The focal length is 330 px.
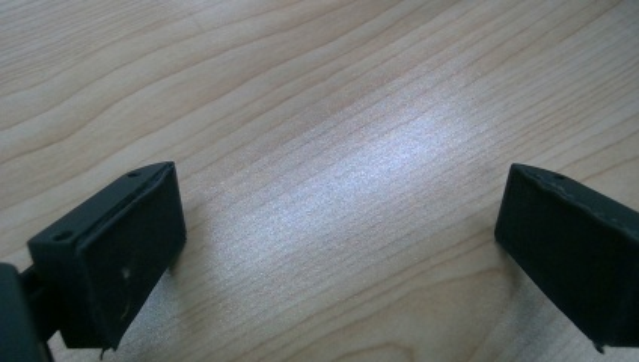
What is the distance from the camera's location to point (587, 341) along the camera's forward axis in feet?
0.310

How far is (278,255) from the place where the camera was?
9.9 cm

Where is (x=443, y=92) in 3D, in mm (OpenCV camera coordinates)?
(46, -33, 122)

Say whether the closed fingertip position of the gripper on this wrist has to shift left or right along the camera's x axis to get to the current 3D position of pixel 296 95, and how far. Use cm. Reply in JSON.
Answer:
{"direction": "left", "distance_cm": 1.8}

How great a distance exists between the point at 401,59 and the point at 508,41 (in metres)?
0.046

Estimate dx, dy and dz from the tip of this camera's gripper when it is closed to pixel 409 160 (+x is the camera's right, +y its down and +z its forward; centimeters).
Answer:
(2.1, -0.9, 0.0)

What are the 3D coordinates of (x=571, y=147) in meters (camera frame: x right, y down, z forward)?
(0.090, -0.012, 0.116)

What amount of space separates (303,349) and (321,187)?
0.048 metres

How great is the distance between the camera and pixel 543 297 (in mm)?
98

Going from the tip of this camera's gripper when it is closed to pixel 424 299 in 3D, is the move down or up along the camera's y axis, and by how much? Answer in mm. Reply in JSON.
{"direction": "down", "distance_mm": 33}

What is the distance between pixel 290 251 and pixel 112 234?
1.98 inches

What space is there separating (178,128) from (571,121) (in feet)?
0.465

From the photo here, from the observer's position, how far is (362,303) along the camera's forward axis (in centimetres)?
9.5

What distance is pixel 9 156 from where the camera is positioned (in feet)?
0.351

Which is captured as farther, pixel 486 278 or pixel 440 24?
pixel 440 24

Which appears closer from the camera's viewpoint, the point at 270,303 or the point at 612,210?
the point at 612,210

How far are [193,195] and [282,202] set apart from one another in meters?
0.028

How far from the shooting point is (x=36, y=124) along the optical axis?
112 mm

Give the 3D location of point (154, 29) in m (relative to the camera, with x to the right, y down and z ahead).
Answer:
(-0.065, -0.060, 0.129)

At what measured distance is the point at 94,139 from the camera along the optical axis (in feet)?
0.360

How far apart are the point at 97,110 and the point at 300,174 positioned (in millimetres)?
75

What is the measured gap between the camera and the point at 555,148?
4.54 inches

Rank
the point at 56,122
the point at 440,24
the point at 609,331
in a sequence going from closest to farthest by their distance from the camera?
the point at 609,331 → the point at 56,122 → the point at 440,24

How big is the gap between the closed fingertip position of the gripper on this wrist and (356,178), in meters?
0.005

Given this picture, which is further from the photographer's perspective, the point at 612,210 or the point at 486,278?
the point at 486,278

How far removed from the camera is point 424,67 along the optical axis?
126 mm

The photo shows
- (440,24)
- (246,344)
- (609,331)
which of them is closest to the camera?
(609,331)
